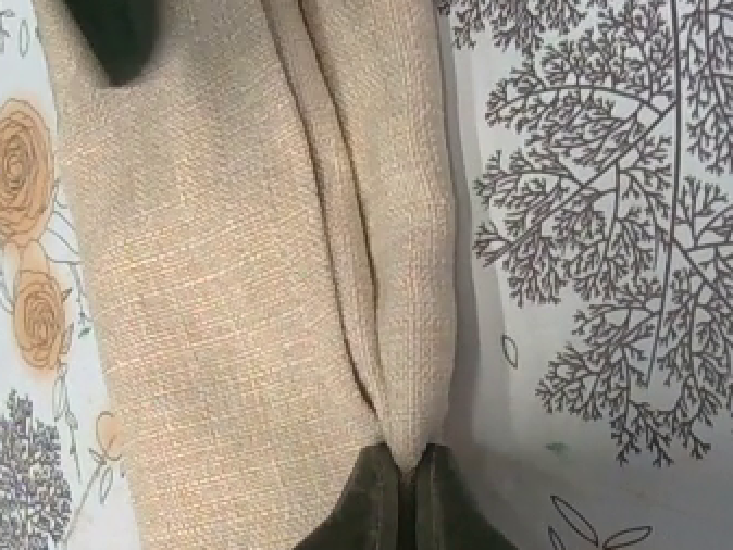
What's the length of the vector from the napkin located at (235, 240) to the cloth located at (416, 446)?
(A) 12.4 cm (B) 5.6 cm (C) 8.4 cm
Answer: B
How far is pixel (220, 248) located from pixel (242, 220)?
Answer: 0.8 cm
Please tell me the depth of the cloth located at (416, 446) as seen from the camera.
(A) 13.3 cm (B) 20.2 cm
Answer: A
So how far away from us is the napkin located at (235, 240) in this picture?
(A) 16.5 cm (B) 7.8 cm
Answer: A
